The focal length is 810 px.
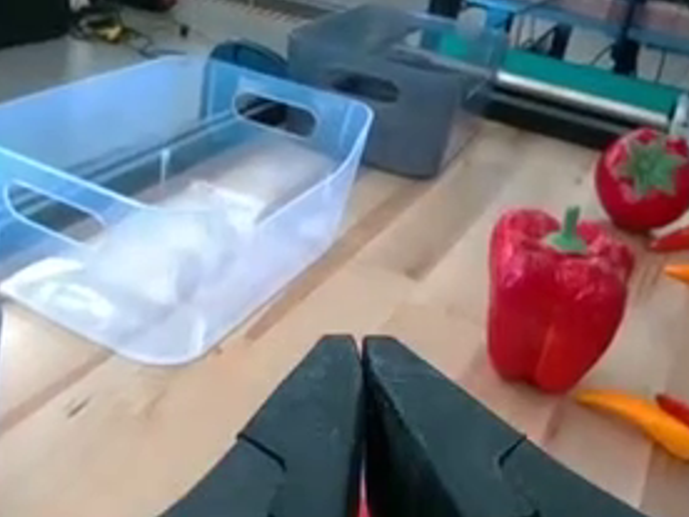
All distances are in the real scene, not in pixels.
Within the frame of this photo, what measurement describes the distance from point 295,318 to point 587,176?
0.348 m

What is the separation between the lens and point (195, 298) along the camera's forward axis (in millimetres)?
340

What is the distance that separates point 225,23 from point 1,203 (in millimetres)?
4193

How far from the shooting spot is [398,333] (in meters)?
0.409

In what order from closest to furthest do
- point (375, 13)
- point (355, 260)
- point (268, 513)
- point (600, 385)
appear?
point (268, 513)
point (600, 385)
point (355, 260)
point (375, 13)

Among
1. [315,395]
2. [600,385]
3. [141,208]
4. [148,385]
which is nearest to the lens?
[315,395]

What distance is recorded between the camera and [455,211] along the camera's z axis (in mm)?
555

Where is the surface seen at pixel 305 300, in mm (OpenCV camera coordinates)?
(-21, 22, 420)

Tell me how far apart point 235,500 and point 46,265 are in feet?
1.035

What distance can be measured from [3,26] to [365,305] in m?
3.578

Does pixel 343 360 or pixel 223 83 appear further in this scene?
pixel 223 83

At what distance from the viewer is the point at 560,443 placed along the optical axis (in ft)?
1.163

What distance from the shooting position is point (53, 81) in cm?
329.3

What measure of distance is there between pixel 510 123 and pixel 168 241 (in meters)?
0.495

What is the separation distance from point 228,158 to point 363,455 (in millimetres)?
466

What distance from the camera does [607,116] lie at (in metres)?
0.766

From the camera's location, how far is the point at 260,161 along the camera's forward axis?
0.539 metres

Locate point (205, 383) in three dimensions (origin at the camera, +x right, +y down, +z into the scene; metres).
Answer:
(-0.060, 0.054, 0.348)

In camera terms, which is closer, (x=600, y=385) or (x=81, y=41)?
(x=600, y=385)

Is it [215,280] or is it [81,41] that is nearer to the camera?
[215,280]

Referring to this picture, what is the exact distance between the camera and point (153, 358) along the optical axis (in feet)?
1.159

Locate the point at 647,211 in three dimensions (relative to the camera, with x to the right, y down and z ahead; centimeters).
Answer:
(20.0, -3.2, 54.7)

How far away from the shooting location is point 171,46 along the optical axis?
12.693 ft
